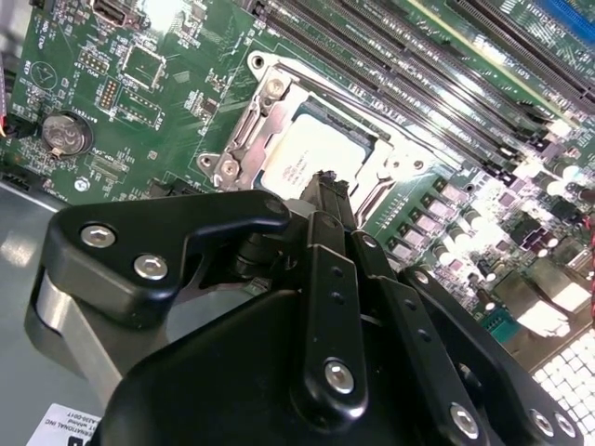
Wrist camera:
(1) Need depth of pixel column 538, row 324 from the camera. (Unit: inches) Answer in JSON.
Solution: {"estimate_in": 7.8}
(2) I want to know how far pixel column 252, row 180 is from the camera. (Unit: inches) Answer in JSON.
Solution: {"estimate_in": 7.3}
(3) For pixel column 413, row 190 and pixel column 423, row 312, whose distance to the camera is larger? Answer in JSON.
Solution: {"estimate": "pixel column 413, row 190"}
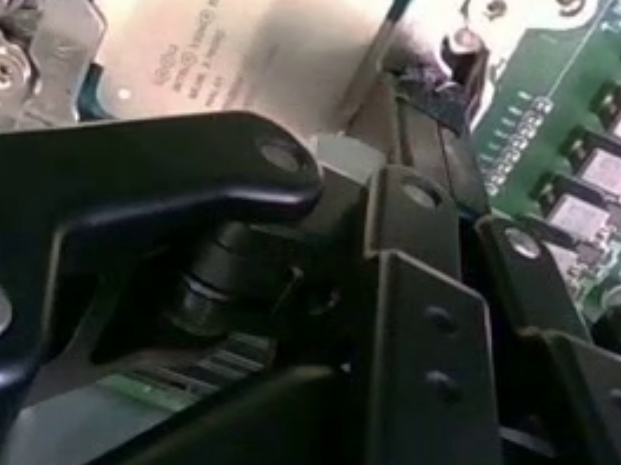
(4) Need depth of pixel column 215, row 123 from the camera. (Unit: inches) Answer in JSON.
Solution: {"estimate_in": 4.4}
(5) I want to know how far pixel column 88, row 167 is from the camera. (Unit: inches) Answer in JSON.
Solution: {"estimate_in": 3.8}
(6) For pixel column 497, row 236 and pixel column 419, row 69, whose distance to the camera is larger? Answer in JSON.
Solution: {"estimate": "pixel column 419, row 69"}
